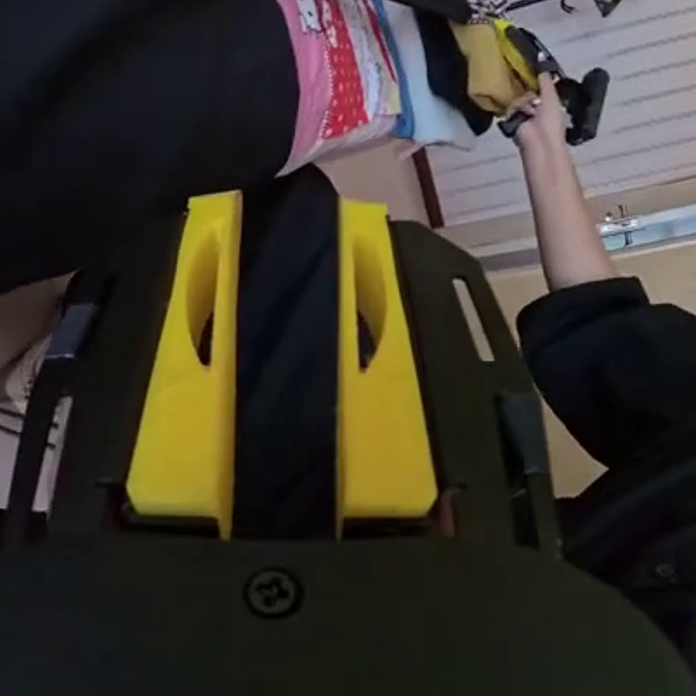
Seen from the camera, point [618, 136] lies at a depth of 2.220 m.
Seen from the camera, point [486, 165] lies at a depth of 2.608 m.
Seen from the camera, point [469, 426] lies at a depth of 0.079 m.
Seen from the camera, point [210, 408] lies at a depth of 0.076 m.
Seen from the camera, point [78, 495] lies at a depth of 0.064 m.
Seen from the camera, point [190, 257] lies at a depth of 0.095 m.
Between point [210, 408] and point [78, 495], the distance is 0.024 m.
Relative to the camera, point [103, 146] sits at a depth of 0.198 m.
